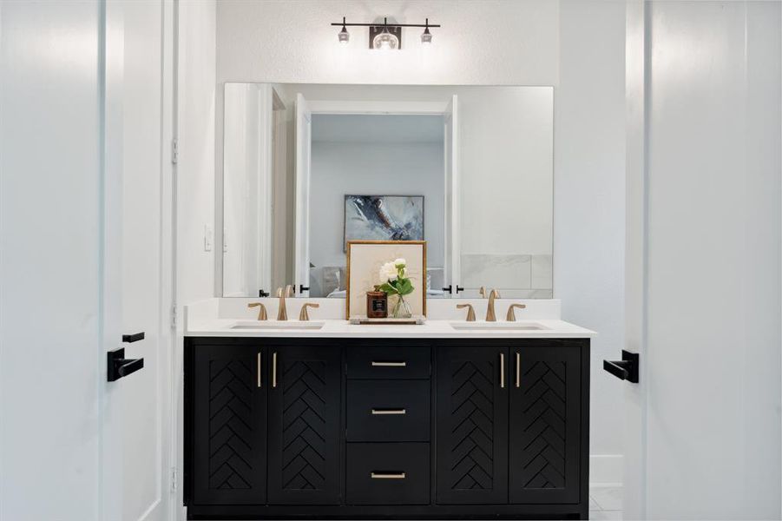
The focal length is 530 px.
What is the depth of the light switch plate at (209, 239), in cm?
258.8
